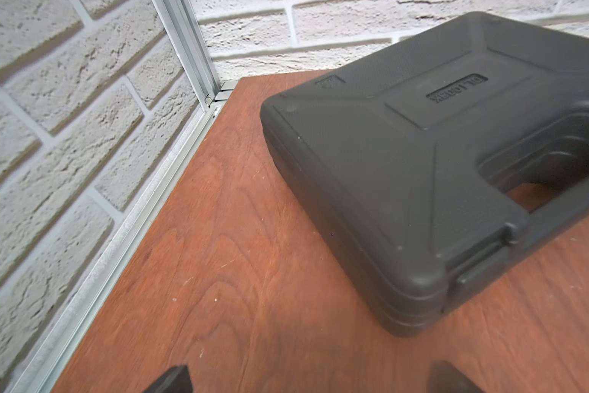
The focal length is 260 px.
Left/right offset of the black moulded plastic tool case at (495, 103) with respect to the end effector? Reply in plain English.
It comes to 11.2 centimeters to the right.
How much approach distance remains between the fingertips and the black moulded plastic tool case at (495, 103)? Reply in plain English.
10.8 centimeters.
